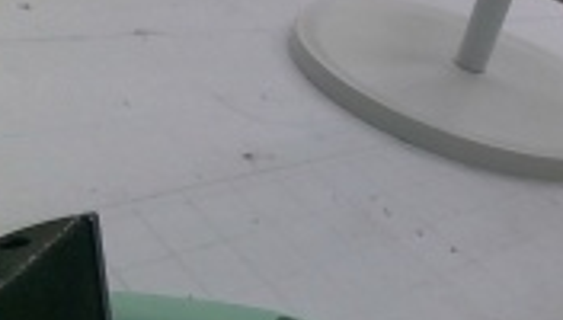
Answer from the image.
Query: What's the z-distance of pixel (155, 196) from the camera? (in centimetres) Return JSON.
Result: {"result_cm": 24.8}
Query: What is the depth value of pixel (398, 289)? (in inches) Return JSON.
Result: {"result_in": 9.1}
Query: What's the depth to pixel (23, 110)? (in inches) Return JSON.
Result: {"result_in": 11.0}
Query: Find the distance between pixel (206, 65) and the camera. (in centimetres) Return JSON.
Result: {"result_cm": 35.0}
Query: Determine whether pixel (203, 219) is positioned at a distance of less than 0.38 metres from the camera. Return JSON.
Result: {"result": true}
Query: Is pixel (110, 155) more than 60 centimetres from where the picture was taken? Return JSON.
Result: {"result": false}
